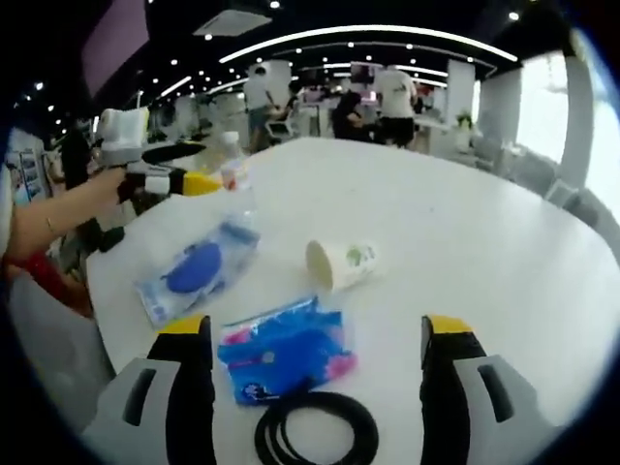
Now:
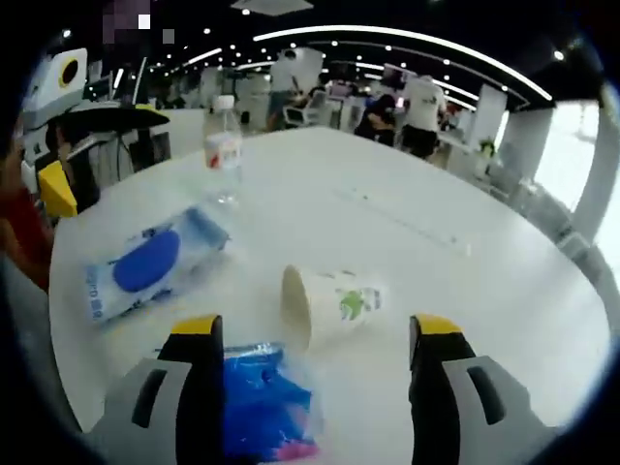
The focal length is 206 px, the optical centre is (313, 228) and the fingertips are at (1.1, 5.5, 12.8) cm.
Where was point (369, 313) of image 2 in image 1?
[368, 262]
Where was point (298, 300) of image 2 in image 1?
[321, 259]
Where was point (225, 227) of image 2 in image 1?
[255, 229]
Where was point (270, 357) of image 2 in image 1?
[310, 305]
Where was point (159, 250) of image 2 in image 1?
[205, 258]
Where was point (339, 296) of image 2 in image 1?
[345, 253]
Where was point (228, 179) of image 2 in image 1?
[245, 196]
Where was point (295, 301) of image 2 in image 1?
[319, 261]
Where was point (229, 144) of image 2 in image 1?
[241, 169]
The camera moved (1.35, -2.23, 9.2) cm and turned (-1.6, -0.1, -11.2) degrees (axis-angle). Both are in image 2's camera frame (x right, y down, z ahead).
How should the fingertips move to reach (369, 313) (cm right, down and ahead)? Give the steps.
Same point in image 1: (368, 262)
Lens distortion: too large to triangulate
Depth ≈ 14.4 cm
Right of the camera ≈ 4.2 cm
Down from the camera ≈ 6.5 cm
From the fingertips = (right, down, depth) - fingertips = (4.2, 6.5, 14.4) - (1.1, 5.5, 12.8) = (3.1, 1.0, 1.6) cm
Is that point where the fingertips would close? no
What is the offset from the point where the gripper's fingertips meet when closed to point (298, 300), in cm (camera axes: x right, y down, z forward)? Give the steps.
Same point in image 1: (321, 259)
Lens distortion: too large to triangulate
Depth ≈ 14.0 cm
Right of the camera ≈ -1.1 cm
Down from the camera ≈ 5.1 cm
From the fingertips = (right, down, depth) - fingertips = (-1.1, 5.1, 14.0) - (1.1, 5.5, 12.8) = (-2.2, -0.4, 1.2) cm
Is that point where the fingertips would close? maybe
